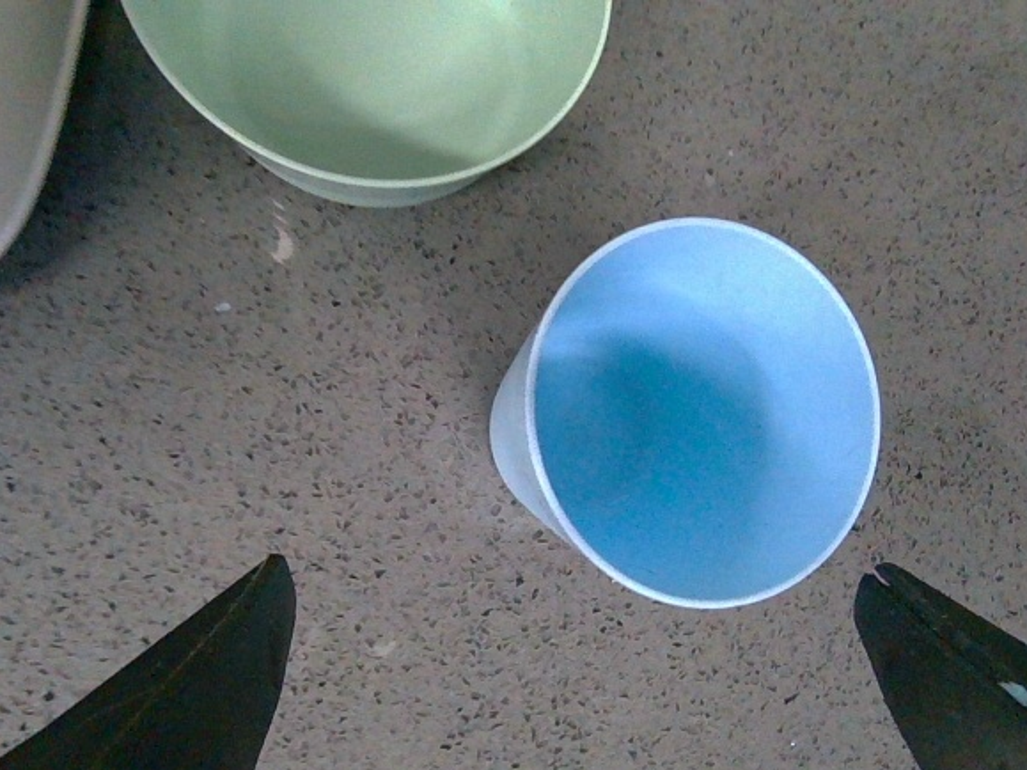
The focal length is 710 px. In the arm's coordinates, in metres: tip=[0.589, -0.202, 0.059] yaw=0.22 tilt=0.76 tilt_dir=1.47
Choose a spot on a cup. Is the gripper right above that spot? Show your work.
Cup: pixel (752, 469)
Spot straight below the gripper: (422, 578)
Offset right in the picture ≈ 0.067 m
Offset up in the picture ≈ 0.027 m
Picture right, in the arm's axes = (cos(yaw), sin(yaw)) = (cos(0.22), sin(0.22)) = (0.976, 0.218)
Picture up, in the arm's axes = (-sin(yaw), cos(yaw)) = (-0.218, 0.976)
Move = offset right × picture right + offset up × picture up = 0.067 × (0.976, 0.218) + 0.027 × (-0.218, 0.976) = (0.060, 0.041) m
Target = tip + move = (0.589, -0.202) + (0.060, 0.041) = (0.649, -0.161) m
Distance to move = √(0.060² + 0.041²) = 0.073 m
Lined up (within 0.02 m)? 0.073 ≥ 0.02, so no
